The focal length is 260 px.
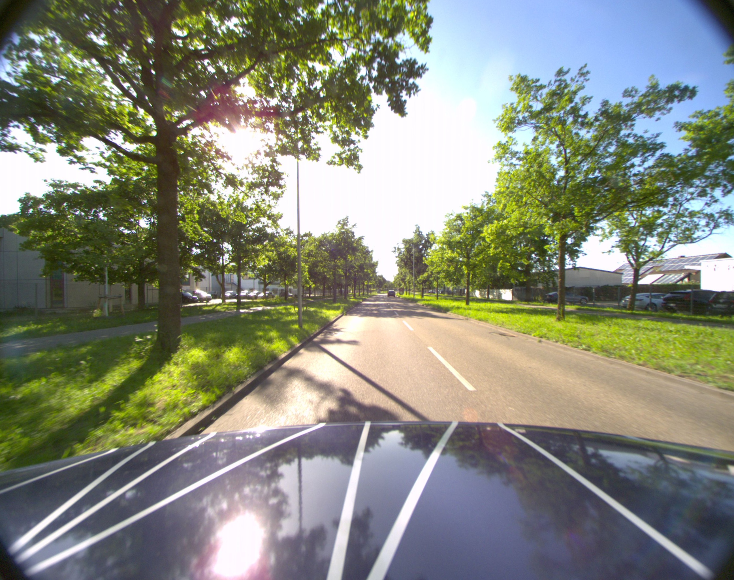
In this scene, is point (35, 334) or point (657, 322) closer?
point (35, 334)

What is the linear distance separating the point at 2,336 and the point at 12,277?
73.5 feet

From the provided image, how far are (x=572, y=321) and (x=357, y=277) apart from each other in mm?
42951

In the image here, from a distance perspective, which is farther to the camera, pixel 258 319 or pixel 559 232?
pixel 258 319

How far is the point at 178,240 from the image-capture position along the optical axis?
60.0 ft

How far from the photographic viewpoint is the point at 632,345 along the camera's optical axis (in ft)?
23.3

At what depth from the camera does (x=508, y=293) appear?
132 feet

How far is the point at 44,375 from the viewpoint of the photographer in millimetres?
4707

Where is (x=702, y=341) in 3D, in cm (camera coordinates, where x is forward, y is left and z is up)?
(734, -953, -140)

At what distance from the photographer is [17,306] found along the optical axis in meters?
21.7

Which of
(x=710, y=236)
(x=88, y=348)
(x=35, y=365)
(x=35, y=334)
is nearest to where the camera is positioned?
(x=35, y=365)

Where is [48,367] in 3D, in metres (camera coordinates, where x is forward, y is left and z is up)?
(5.07, 6.29, -1.46)

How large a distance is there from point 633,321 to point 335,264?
21.2 m

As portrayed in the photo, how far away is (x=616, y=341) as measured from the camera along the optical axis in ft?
25.1

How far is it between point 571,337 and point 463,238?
13.1 m

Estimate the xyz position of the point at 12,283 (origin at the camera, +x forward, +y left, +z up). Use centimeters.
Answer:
(2168, 2996, 84)

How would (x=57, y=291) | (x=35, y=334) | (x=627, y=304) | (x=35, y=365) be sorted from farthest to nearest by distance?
1. (x=57, y=291)
2. (x=627, y=304)
3. (x=35, y=334)
4. (x=35, y=365)

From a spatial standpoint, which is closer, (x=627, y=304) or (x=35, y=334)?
(x=35, y=334)

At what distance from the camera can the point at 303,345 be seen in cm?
772

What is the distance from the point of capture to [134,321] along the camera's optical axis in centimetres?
1202

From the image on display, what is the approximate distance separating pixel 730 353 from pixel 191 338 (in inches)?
569

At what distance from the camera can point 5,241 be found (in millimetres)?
21653

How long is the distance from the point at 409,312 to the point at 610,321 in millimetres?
10754
